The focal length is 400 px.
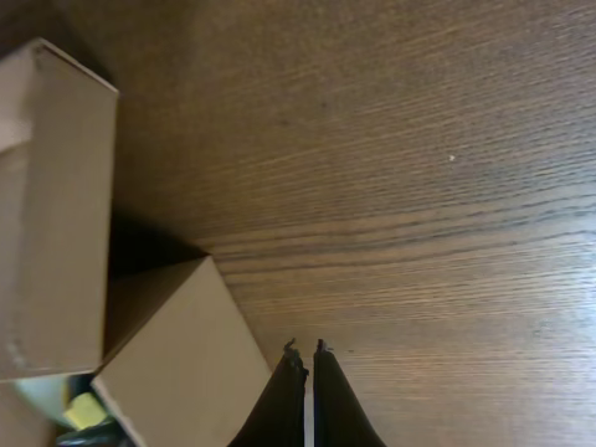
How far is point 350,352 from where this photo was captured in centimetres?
25.5

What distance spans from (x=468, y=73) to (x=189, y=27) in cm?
12.9

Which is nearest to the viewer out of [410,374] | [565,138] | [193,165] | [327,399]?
[327,399]

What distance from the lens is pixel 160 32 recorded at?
19.6cm

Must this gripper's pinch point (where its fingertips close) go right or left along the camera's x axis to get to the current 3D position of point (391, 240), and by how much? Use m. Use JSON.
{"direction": "right", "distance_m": 0.047}

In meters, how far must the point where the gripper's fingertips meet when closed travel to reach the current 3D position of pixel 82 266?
0.121

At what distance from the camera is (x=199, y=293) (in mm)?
234

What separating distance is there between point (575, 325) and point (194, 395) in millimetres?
202

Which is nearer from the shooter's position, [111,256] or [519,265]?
[519,265]

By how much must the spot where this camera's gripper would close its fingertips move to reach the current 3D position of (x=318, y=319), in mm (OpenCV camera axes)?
(10, 25, 155)

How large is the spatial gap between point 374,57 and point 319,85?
0.027m

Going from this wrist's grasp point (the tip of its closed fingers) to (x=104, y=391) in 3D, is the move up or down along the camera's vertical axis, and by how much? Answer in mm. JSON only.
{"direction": "down", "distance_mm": 35}

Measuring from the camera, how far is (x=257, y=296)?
10.07 inches

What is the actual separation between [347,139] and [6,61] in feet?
0.553

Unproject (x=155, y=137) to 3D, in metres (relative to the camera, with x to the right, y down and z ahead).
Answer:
(-0.078, -0.048, 0.224)

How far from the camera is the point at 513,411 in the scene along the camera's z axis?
24.0cm

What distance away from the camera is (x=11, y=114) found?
21.2 centimetres

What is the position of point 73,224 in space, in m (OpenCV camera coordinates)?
(-0.094, 0.000, 0.172)

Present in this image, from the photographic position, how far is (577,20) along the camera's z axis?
0.147 m

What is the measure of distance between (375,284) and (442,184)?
0.069 metres

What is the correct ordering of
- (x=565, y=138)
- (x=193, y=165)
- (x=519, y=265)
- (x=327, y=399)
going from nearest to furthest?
(x=327, y=399) → (x=565, y=138) → (x=519, y=265) → (x=193, y=165)

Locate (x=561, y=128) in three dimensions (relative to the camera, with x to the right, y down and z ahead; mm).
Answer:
(111, -40, 165)

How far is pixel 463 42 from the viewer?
161mm

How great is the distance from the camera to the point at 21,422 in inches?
11.99

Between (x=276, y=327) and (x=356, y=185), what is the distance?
0.375 feet

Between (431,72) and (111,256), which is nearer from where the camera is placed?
(431,72)

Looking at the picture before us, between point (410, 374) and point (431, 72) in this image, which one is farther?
point (410, 374)
